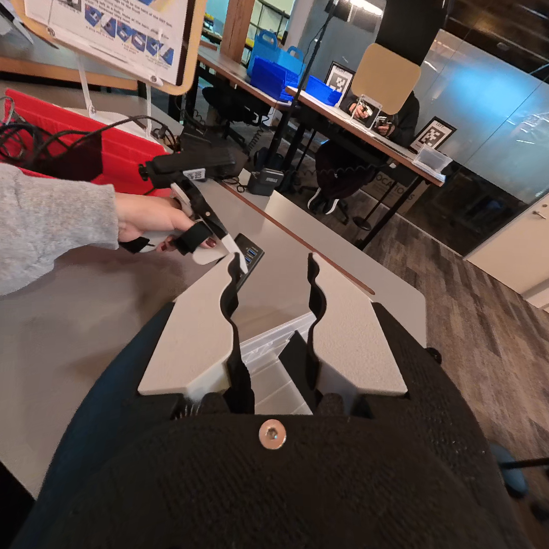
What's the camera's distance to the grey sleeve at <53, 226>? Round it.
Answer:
Approximately 23 cm.
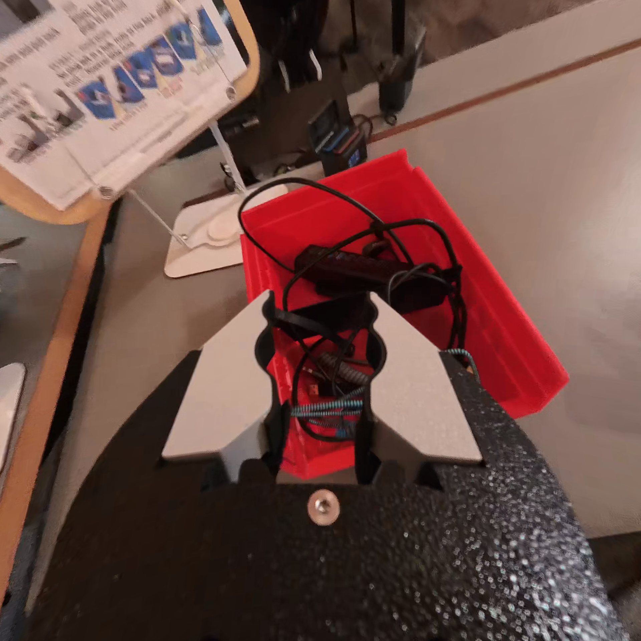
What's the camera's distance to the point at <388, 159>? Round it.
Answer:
Approximately 31 cm.
